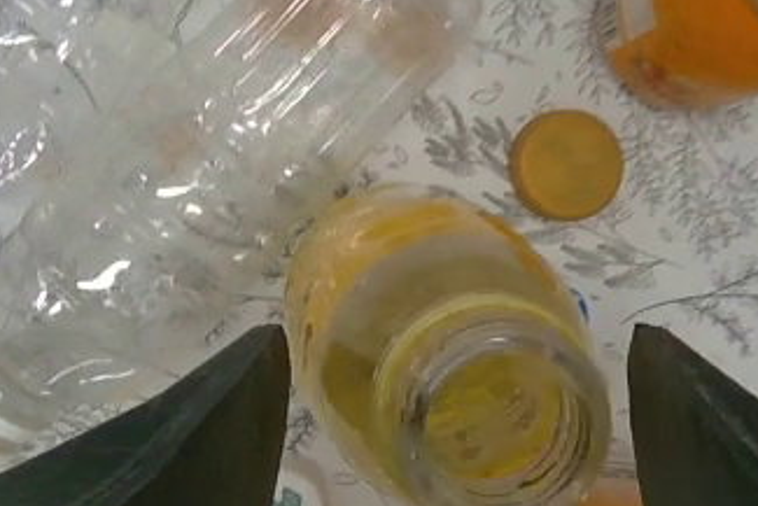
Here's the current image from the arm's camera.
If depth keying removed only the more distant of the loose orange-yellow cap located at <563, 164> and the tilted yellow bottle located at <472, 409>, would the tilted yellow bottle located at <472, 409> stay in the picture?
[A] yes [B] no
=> A
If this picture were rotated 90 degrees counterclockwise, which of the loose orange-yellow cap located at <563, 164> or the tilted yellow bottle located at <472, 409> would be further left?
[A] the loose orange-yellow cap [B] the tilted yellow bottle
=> A
